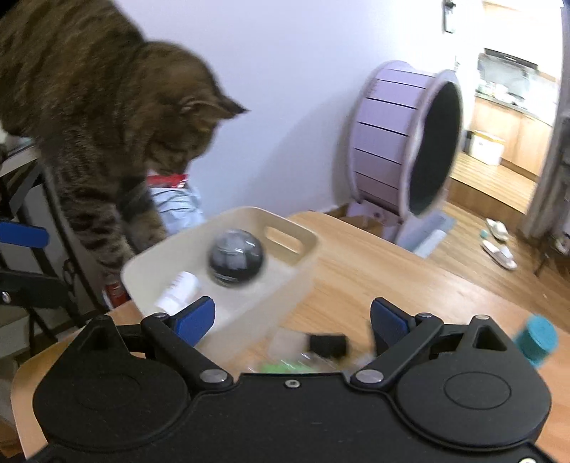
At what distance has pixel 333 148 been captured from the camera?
3.891 feet

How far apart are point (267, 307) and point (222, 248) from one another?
0.109m

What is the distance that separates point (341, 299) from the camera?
0.316 m

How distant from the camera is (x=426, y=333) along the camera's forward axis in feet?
0.258

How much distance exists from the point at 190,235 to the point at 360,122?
3.034 feet

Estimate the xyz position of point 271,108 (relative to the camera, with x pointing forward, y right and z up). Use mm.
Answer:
(881, -72, 464)

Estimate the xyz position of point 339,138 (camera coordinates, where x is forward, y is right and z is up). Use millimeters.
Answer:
(1180, 225, 466)

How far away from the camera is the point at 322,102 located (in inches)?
39.84

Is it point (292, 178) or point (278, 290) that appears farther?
point (292, 178)

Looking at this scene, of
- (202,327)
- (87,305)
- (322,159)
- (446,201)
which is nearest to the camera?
(202,327)

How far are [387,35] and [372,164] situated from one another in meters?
0.776

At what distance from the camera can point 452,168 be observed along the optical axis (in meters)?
1.394

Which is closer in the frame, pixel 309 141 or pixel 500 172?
pixel 309 141

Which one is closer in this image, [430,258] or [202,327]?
[202,327]

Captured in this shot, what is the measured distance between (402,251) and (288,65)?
2.622 ft

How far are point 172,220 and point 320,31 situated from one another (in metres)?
0.891

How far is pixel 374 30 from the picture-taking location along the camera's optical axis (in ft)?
3.156

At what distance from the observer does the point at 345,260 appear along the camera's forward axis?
0.379 meters

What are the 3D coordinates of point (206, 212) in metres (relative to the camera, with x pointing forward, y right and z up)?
(0.911, -0.303, 0.089)

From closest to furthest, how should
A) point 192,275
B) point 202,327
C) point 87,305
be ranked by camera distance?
point 202,327, point 192,275, point 87,305

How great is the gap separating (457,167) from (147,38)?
7.866 feet

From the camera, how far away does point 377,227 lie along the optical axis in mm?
1004

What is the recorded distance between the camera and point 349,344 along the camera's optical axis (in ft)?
0.858
